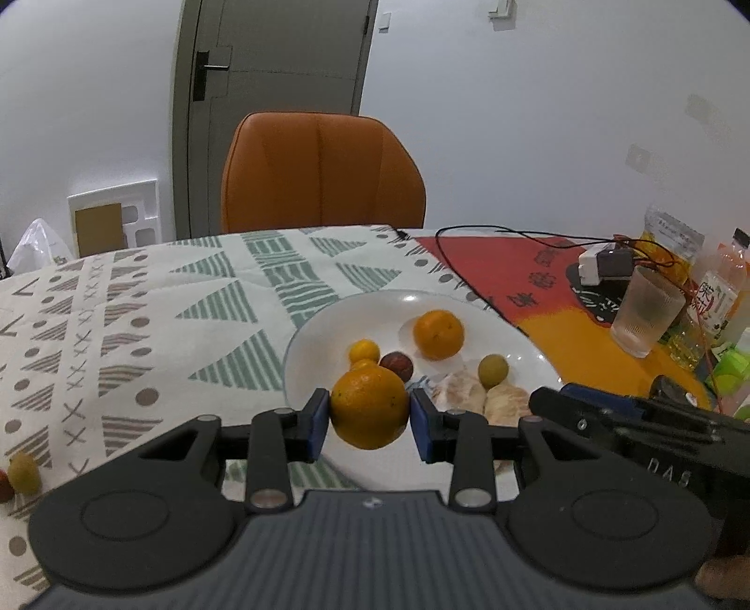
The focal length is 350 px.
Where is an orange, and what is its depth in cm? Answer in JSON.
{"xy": [368, 399], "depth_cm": 13.1}
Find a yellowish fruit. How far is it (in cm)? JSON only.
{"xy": [363, 350], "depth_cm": 25.7}
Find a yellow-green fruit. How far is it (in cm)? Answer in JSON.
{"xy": [493, 367], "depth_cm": 26.3}
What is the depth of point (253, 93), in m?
1.251
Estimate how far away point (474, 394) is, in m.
0.245
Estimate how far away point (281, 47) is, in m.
1.171
